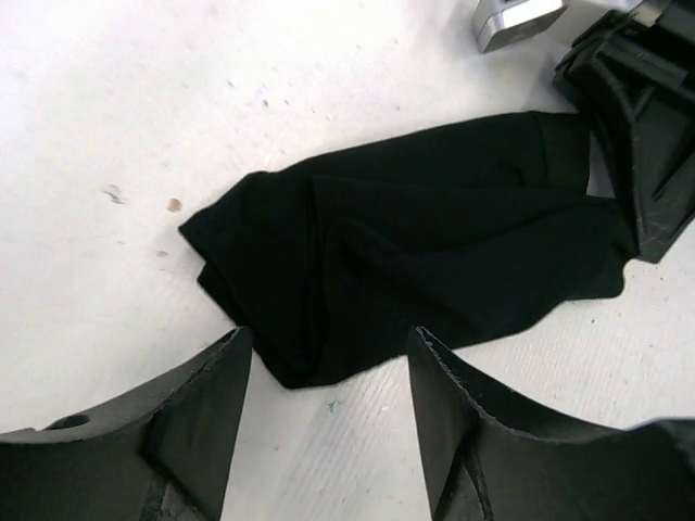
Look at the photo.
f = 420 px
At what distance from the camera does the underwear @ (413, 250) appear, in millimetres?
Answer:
about 221mm
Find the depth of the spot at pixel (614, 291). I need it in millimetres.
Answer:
about 258mm
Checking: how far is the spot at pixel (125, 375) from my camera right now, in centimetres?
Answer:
about 18.9cm
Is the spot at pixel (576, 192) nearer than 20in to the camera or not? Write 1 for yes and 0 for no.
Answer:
1
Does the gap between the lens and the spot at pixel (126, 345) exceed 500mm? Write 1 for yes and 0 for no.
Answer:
0
